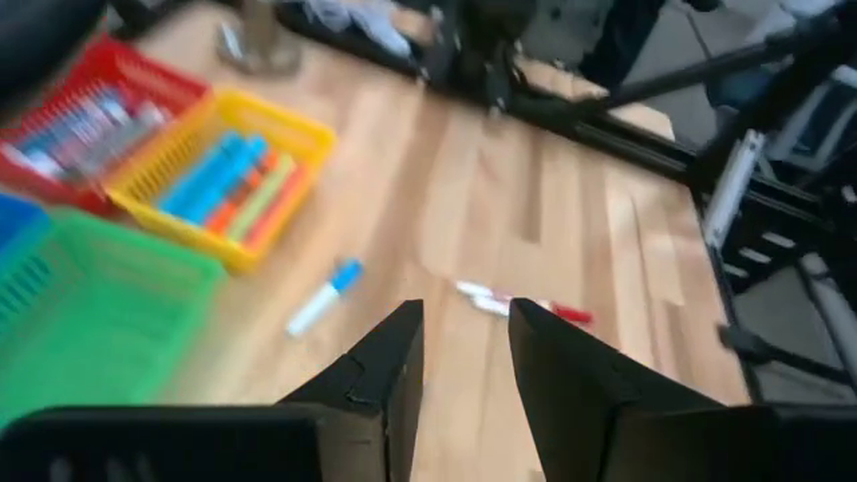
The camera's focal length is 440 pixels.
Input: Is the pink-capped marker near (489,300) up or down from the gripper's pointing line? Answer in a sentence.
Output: To aim directly at the pink-capped marker near (489,300), the end effector must shift, in its own frame, down.
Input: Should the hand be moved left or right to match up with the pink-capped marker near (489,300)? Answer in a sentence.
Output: From the hand's current position, the pink-capped marker near (489,300) is to the right.
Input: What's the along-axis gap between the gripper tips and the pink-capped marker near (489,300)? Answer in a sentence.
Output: The axial distance from the jaws to the pink-capped marker near (489,300) is 0.259 metres.
